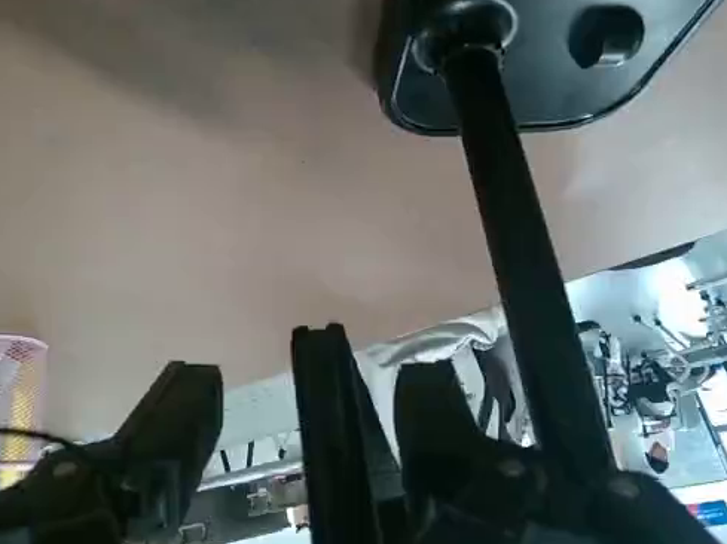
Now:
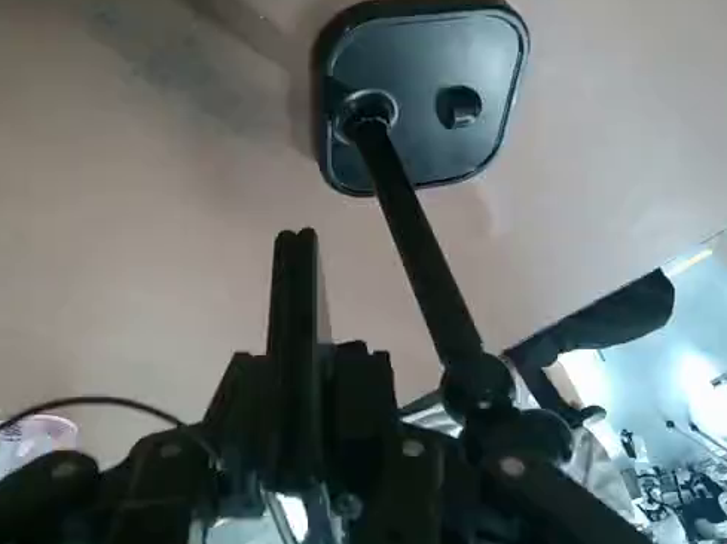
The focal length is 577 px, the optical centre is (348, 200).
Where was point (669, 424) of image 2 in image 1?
[636, 318]
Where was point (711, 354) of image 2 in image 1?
[692, 261]
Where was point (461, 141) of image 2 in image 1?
[589, 81]
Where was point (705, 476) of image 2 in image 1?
[655, 363]
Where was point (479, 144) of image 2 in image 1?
[611, 87]
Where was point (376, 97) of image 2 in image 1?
[490, 11]
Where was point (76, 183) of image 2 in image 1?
[21, 98]
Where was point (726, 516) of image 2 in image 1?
[668, 399]
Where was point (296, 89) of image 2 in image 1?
out of view
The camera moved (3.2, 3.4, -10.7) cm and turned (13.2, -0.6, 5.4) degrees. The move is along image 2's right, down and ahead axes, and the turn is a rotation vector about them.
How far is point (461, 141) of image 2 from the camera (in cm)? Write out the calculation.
Same point in image 1: (589, 81)
Lens distortion: small
Corrected for the turn = (589, 81) rotated by (-13.2, 0.6, -5.4) degrees = (584, 193)
Disparity in x = 584 - 461 = 123 px
Pixels from centre = 584 - 348 = 236 px
Depth = (focal length * move right - pixels from centre * move ahead) / disparity = (577 * 3.2 - 236 * (-10.7)) / 123 = (1846.4 - (-2525.2)) / 123 = 4371.6 / 123 = 35.5 cm
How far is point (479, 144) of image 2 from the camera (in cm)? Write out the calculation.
Same point in image 1: (611, 87)
Lens distortion: small
Corrected for the turn = (611, 87) rotated by (-13.2, 0.6, -5.4) degrees = (607, 197)
Disparity in x = 607 - 479 = 128 px
Pixels from centre = 607 - 348 = 259 px
Depth = (focal length * move right - pixels from centre * move ahead) / disparity = (577 * 3.2 - 259 * (-10.7)) / 128 = (1846.4 - (-2771.3)) / 128 = 4617.7 / 128 = 36.1 cm
